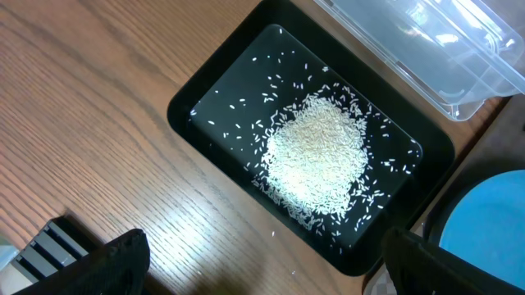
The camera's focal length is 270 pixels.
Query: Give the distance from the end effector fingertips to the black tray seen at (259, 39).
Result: Looks like 10.9 in.
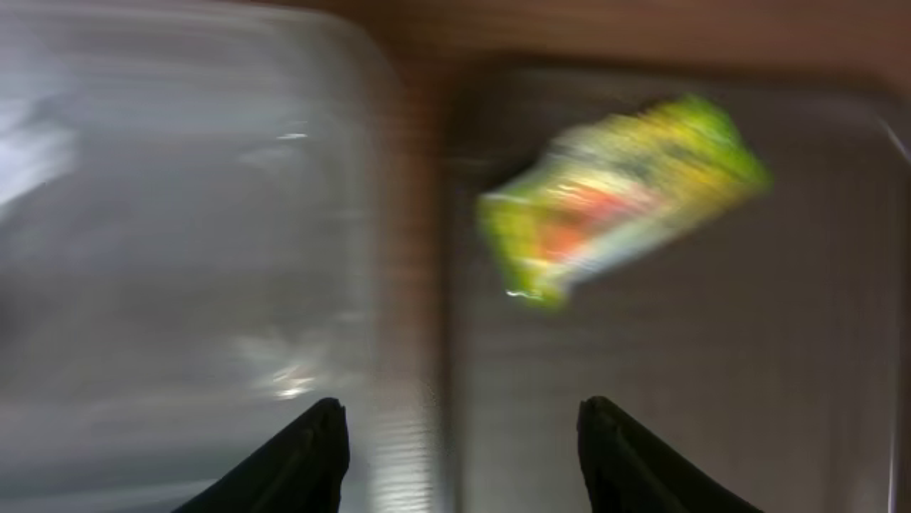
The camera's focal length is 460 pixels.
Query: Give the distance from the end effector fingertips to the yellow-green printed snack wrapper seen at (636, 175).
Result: Looks like 7.1 in.
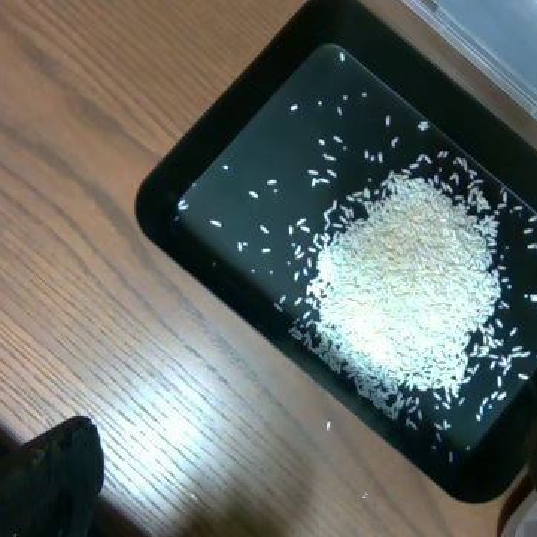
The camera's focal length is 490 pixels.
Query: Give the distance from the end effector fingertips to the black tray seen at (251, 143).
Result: Looks like 9.9 in.
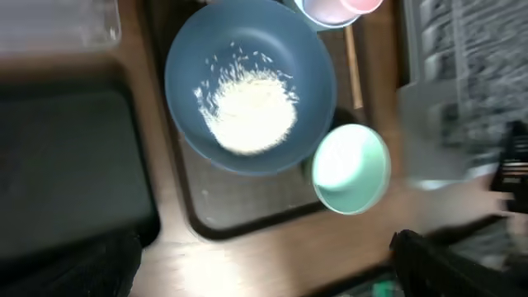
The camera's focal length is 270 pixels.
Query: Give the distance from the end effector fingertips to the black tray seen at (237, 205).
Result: Looks like 10.4 in.
